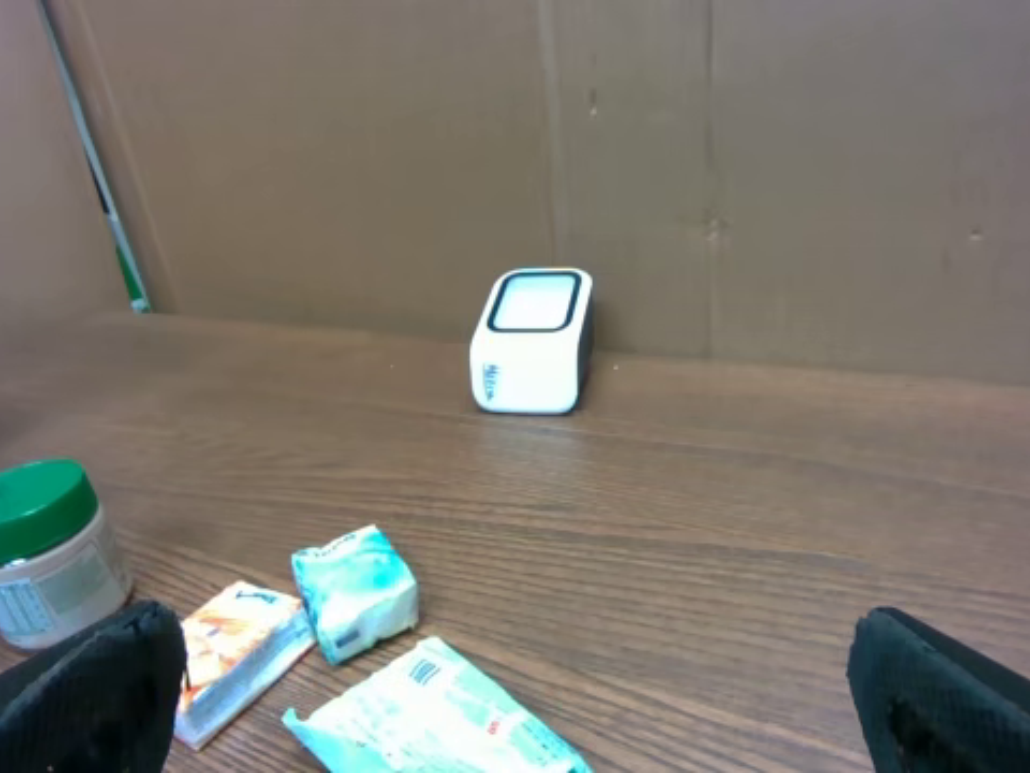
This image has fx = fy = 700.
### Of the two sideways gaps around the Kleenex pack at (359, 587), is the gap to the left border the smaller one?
yes

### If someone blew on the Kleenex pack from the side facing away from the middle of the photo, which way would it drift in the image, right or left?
right

